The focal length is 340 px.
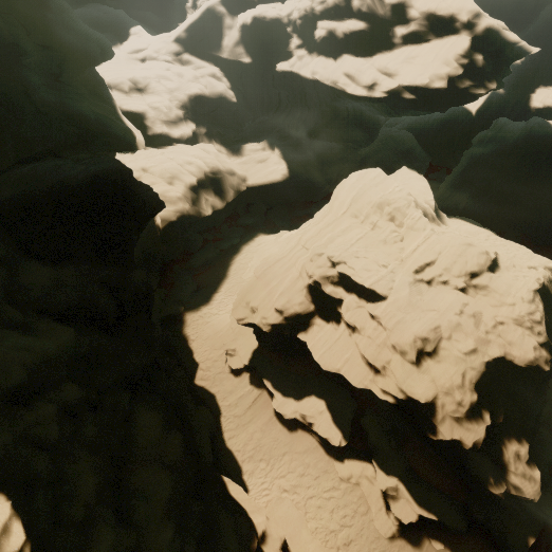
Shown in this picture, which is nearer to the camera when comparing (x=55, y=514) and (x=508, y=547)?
(x=55, y=514)

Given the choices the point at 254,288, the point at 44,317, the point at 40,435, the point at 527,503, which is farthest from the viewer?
the point at 254,288

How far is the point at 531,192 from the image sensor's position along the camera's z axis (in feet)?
97.2

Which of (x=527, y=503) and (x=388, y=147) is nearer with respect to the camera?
(x=527, y=503)

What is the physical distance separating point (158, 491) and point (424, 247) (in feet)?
51.8

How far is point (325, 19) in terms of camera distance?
105 feet

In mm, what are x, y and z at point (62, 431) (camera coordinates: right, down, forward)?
(-5295, 3839, 8779)

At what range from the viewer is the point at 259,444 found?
1634 cm

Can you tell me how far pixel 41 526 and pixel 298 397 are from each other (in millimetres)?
11861

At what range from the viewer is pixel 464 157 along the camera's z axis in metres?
36.0

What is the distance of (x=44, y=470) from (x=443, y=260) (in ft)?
56.9

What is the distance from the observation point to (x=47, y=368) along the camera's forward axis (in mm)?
9898

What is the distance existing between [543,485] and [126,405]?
16698mm

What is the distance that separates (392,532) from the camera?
1359 cm

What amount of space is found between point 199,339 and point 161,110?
23.1 metres

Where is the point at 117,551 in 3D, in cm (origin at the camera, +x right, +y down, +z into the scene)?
(-334, 580, 764)

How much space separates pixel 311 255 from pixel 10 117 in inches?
618

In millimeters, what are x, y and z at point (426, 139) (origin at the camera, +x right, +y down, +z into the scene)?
(22515, -20563, 48902)

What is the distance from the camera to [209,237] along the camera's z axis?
29.2m

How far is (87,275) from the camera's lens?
13810 millimetres

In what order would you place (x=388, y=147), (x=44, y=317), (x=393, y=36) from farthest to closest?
(x=388, y=147) > (x=393, y=36) > (x=44, y=317)

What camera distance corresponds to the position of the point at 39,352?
10.1 metres

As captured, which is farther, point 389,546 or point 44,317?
point 389,546
